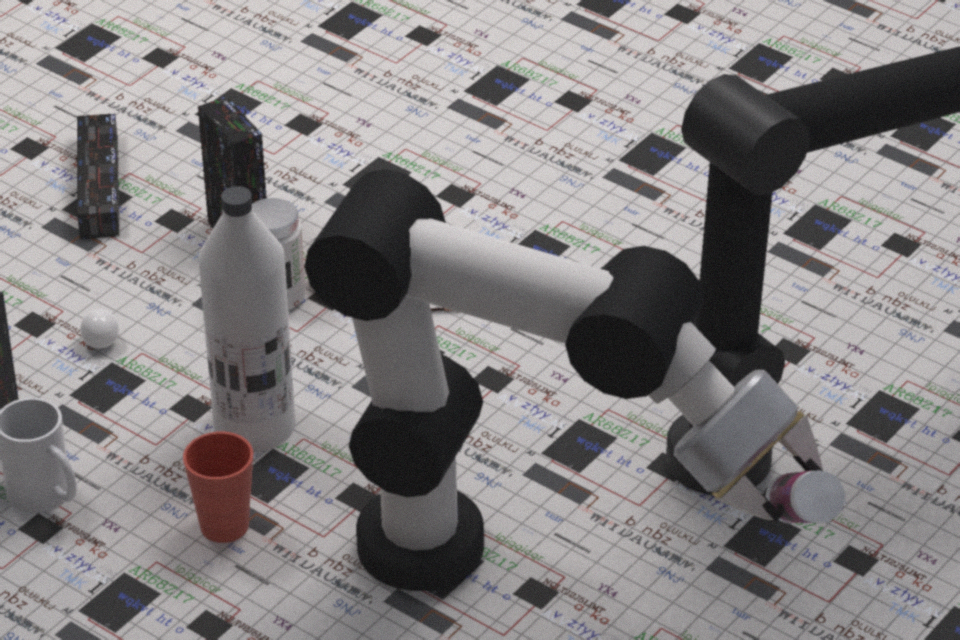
I'm trying to tell which is farther from the camera, the cup at (220, 484) or the box at (97, 176). Answer in JSON.
Answer: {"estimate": "box"}
How far back from the lens is the bottle at (806, 496)? (in m) Answer in JSON.
Answer: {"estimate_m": 2.82}
distance camera the spot at pixel (232, 447)
(in m) Answer in JSON.
Answer: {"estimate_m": 3.14}
Tell me the distance from the camera to the spot at pixel (387, 190). (in m) Answer in JSON.
Answer: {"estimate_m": 2.89}
Give me the range from the camera to the spot at pixel (49, 498). (in m) Answer in JSON.
Answer: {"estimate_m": 3.18}
How far does the camera sit from the spot at pixel (905, 434)? (in m) Answer in JSON.
Answer: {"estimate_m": 3.27}
How far away does the spot at pixel (453, 545) sit from the point where this was shot? (in m) Answer in JSON.
Answer: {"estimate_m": 3.10}
